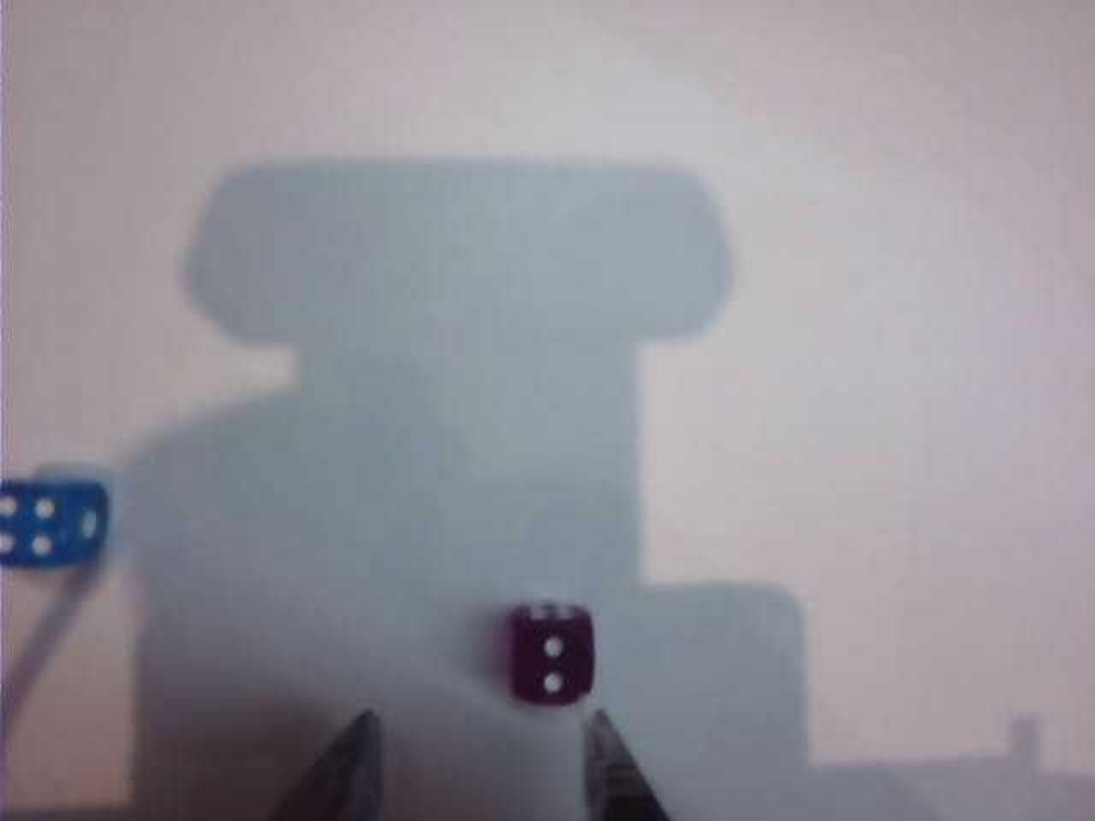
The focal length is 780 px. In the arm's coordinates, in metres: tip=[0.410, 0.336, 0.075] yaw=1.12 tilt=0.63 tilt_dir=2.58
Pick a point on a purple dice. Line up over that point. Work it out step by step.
Purple dice: at (550, 633)
Where the gripper would land: (487, 660)
Gap right in the picture ≈ 0.009 m
Gap up in the picture ≈ 0.007 m
Picture right, in the arm's axes = (cos(yaw), sin(yaw)) = (cos(1.12), sin(1.12)) = (0.436, 0.900)
Picture up, in the arm's axes = (-sin(yaw), cos(yaw)) = (-0.900, 0.436)
Move = gap right × picture right + gap up × picture up = 0.009 × (0.436, 0.900) + 0.007 × (-0.900, 0.436) = (-0.002, 0.011) m
Target = tip + move = (0.410, 0.336) + (-0.002, 0.011) = (0.408, 0.347) m
Distance to move = √((-0.002)² + 0.011²) = 0.011 m
Lined up before moving (within 0.02 m)? 0.011 < 0.02, so yes
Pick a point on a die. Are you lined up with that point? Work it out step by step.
Die: at (52, 520)
Where the gripper would land: (487, 660)
Gap right in the picture ≈ -0.058 m
Gap up in the picture ≈ 0.022 m
Picture right, in the arm's axes = (cos(yaw), sin(yaw)) = (cos(1.12), sin(1.12)) = (0.436, 0.900)
Picture up, in the arm's axes = (-sin(yaw), cos(yaw)) = (-0.900, 0.436)
Move = gap right × picture right + gap up × picture up = -0.058 × (0.436, 0.900) + 0.022 × (-0.900, 0.436) = (-0.045, -0.043) m
Target = tip + move = (0.410, 0.336) + (-0.045, -0.043) = (0.365, 0.293) m
Distance to move = √((-0.045)² + (-0.043)²) = 0.062 m
Lined up (within 0.02 m)? 0.062 ≥ 0.02, so no
